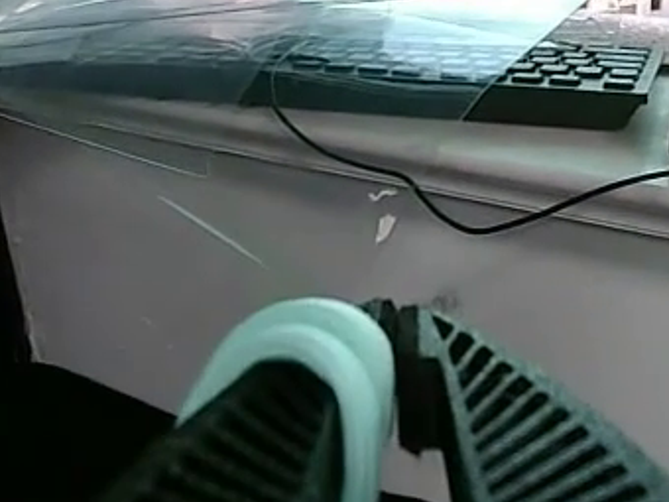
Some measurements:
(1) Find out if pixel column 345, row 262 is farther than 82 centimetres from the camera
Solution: no
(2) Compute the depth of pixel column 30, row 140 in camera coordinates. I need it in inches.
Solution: roughly 30.4 inches
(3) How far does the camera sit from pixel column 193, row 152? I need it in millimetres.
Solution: roughly 661 millimetres
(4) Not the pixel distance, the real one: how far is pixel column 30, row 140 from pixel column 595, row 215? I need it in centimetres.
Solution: roughly 48.9 centimetres
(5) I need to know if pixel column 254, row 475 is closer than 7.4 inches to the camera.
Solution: yes
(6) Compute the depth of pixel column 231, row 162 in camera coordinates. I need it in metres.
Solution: roughly 0.644 metres
